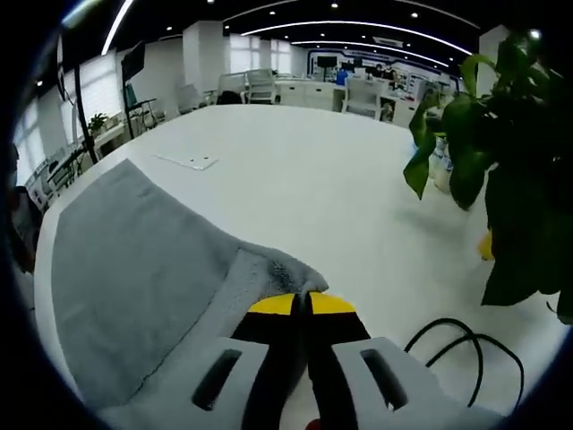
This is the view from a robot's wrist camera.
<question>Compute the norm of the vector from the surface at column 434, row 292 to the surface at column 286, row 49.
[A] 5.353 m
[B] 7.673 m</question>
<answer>B</answer>
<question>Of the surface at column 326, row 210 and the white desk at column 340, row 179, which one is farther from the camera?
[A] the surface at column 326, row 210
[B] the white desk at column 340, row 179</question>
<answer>B</answer>
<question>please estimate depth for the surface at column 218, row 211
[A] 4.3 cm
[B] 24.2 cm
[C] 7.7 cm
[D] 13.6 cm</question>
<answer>B</answer>
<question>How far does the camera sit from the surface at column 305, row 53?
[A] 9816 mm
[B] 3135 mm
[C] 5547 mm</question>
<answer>C</answer>
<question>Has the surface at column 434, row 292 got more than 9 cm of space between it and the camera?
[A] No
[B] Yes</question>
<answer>B</answer>
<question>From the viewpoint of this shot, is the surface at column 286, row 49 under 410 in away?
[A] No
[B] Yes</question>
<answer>B</answer>
